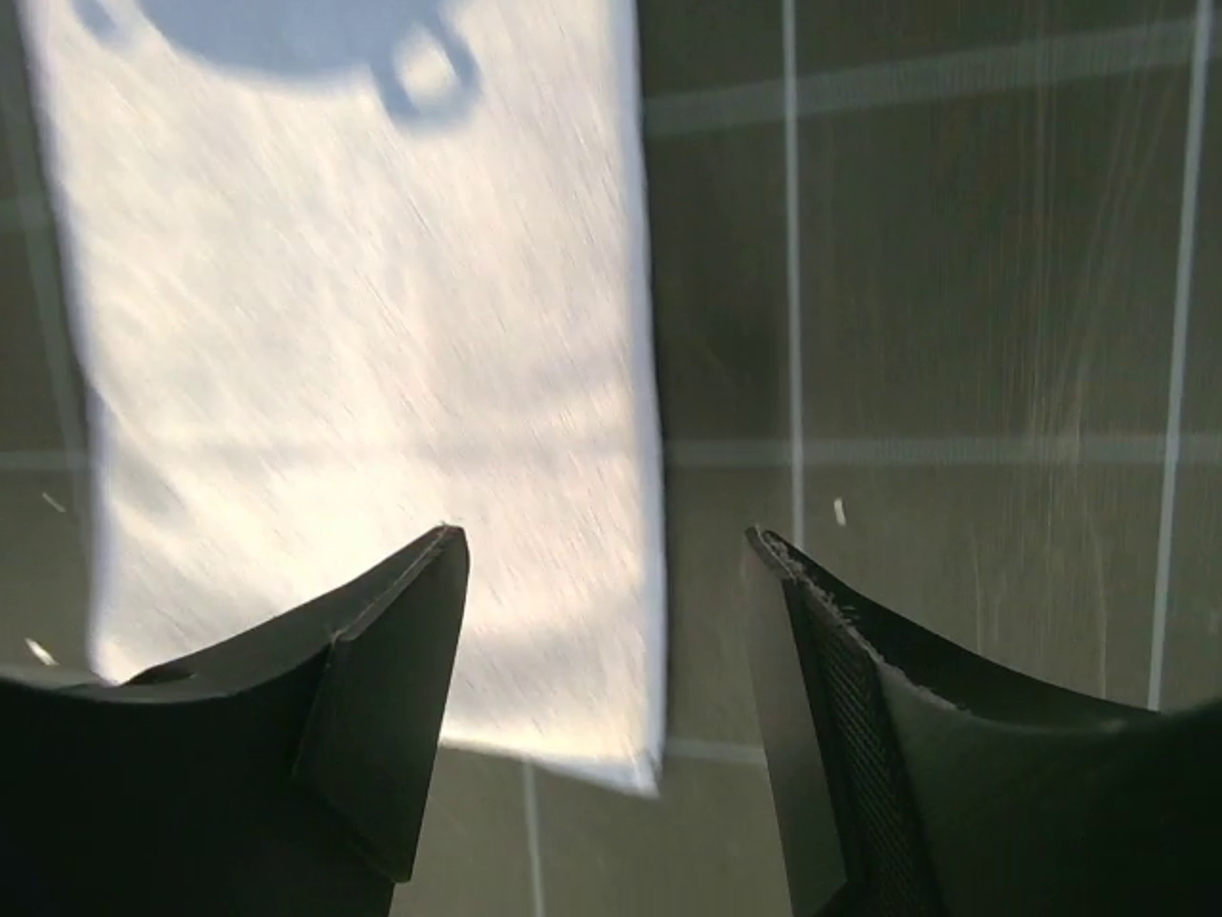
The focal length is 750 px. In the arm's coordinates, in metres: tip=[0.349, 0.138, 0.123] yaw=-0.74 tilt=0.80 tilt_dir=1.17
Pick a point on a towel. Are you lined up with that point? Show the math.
Towel: pixel (358, 247)
Going straight down, the gripper lands at: (704, 473)
Error right in the picture ~ -0.127 m
Error up in the picture ~ 0.077 m
Picture right, in the arm's axes = (cos(yaw), sin(yaw)) = (cos(-0.74), sin(-0.74)) = (0.738, -0.674)
Picture up, in the arm's axes = (-sin(yaw), cos(yaw)) = (0.674, 0.738)
Move = error right * picture right + error up * picture up = -0.127 * (0.738, -0.674) + 0.077 * (0.674, 0.738) = (-0.042, 0.142) m
Target = tip + move = (0.349, 0.138) + (-0.042, 0.142) = (0.307, 0.280) m
Distance to move = sqrt((-0.042)**2 + 0.142**2) = 0.148 m
Lined up (within 0.02 m)? 0.148 >= 0.02, so no
